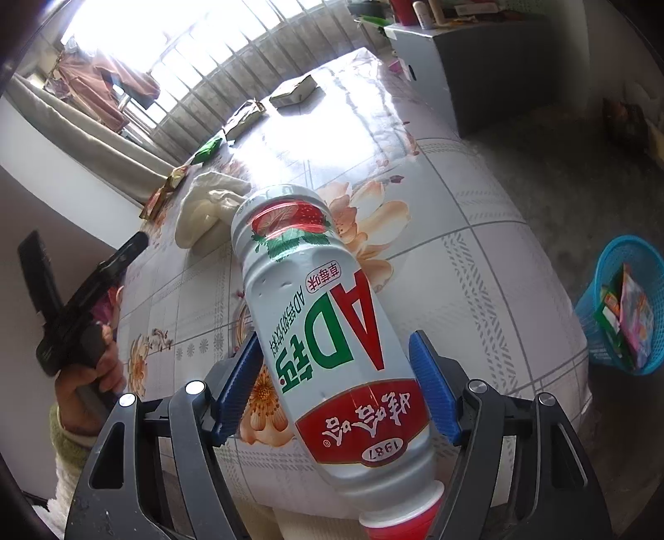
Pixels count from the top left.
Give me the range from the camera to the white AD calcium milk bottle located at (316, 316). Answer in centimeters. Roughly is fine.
9 cm
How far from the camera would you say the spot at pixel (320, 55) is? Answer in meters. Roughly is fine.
1.39 m
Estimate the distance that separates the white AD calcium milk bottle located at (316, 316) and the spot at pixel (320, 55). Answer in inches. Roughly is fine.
82 in
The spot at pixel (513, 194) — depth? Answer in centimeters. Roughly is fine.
58 cm
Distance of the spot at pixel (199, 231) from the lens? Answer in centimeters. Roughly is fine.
28 cm
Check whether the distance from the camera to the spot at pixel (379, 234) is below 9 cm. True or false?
false
